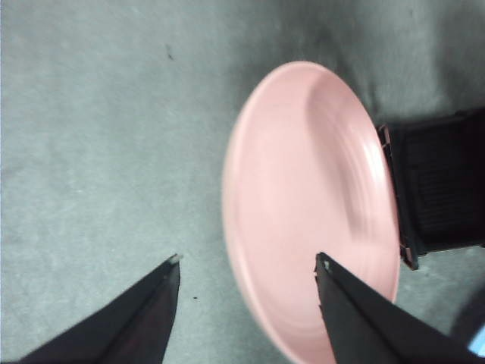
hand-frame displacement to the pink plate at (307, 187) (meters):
0.045 to the right, 0.026 down and 0.143 forward
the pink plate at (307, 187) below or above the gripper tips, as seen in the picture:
above
